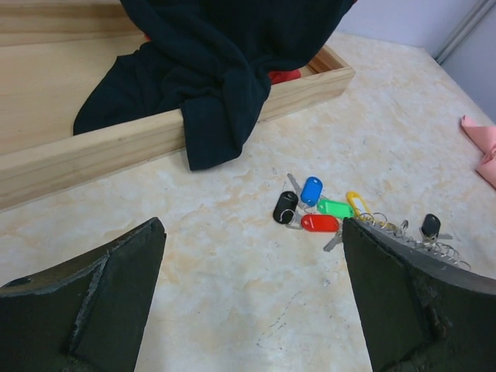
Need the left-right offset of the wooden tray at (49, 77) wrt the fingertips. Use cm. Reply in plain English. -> Something like 24.2 cm left.
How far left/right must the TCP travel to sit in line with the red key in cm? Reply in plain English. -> Just about 6.7 cm right.
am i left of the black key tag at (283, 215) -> Yes.
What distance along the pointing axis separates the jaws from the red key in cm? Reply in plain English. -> Estimated 11.1 cm.
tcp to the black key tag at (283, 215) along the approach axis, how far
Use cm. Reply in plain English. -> About 11.3 cm along the axis.
